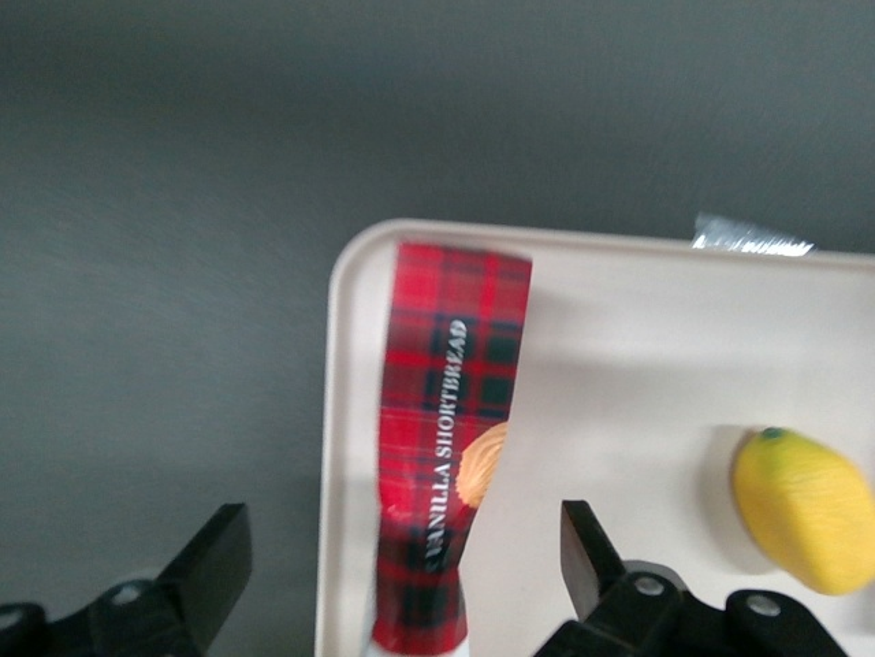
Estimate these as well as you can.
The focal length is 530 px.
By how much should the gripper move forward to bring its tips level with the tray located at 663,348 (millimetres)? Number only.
109
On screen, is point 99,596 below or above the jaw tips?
below
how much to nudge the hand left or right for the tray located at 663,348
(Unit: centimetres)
right: 12.5
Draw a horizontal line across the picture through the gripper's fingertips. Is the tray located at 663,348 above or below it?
above
